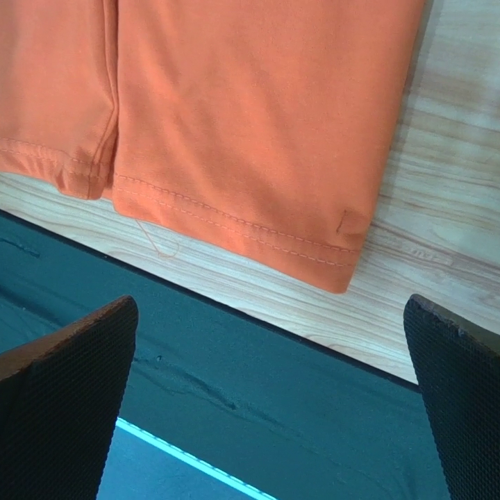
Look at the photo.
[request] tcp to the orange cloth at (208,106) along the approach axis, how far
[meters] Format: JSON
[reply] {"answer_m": 0.077}
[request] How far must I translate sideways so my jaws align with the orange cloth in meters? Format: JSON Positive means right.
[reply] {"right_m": -0.027}
